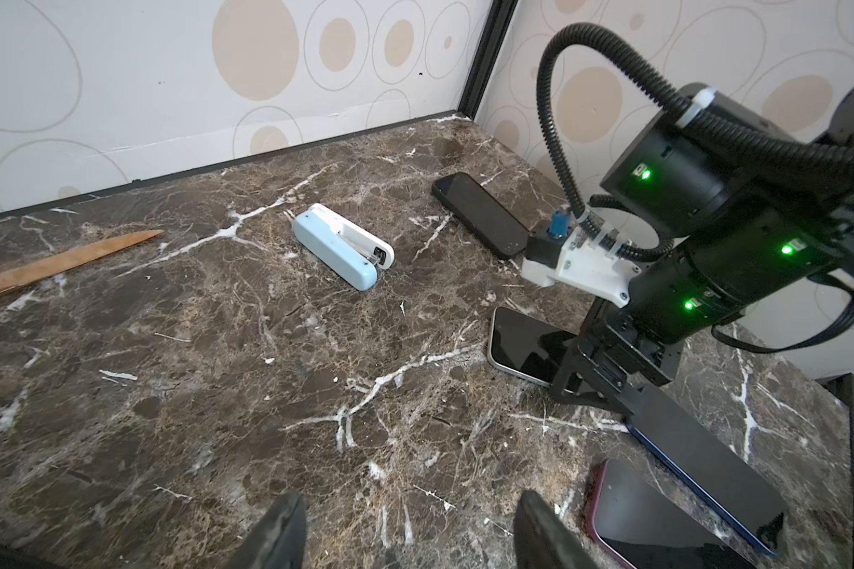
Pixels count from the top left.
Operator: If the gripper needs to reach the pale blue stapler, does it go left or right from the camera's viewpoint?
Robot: left
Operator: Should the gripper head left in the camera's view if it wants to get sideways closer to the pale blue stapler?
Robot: yes
